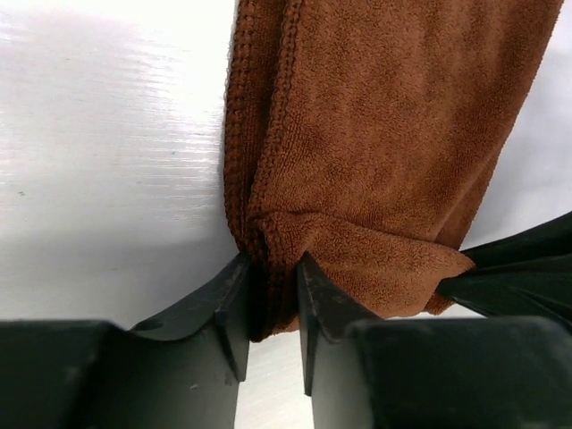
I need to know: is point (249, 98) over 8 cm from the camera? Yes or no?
Yes
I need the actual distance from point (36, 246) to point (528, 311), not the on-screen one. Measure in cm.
22.0 cm
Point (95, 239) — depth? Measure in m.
0.115 m
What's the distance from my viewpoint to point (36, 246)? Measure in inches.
4.2 in
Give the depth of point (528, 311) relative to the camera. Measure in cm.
18.0 cm
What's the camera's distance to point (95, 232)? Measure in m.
0.115 m
